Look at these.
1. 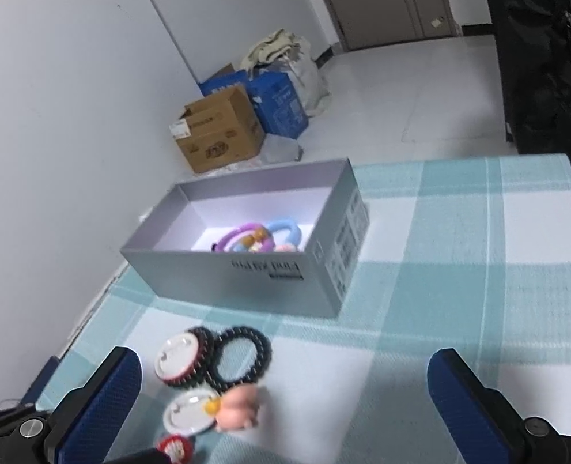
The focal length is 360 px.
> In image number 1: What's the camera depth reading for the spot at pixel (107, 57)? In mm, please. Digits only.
990
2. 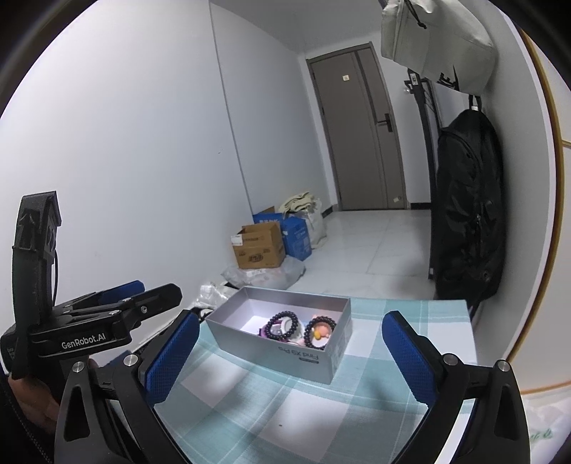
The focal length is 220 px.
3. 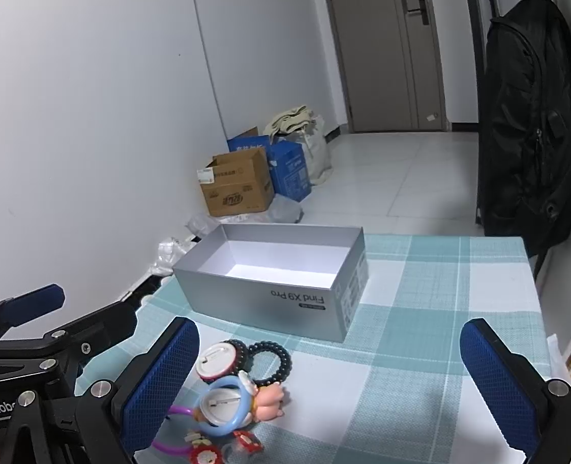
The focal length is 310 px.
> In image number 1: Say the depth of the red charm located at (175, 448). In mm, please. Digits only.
173
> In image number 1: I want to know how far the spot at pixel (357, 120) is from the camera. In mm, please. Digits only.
1411
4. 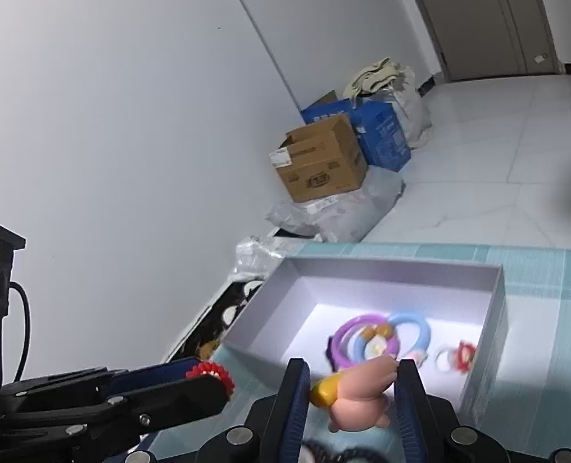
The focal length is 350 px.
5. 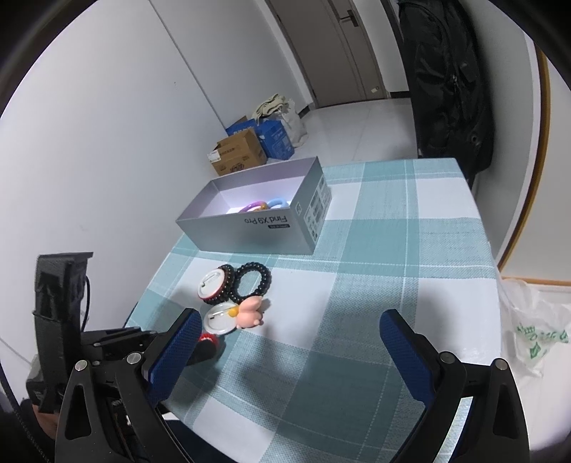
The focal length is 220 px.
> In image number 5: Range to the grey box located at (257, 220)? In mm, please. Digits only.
208
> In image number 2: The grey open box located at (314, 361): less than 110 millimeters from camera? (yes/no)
no
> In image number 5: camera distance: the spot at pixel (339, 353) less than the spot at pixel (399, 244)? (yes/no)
yes
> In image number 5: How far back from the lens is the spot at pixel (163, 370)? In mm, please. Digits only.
62
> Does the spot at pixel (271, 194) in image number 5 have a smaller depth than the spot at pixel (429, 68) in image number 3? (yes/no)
yes
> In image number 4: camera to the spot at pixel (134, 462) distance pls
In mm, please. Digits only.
64
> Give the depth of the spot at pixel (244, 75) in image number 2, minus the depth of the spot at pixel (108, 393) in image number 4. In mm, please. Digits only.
1140
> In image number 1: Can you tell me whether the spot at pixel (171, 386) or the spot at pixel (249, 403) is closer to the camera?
spot at pixel (249, 403)
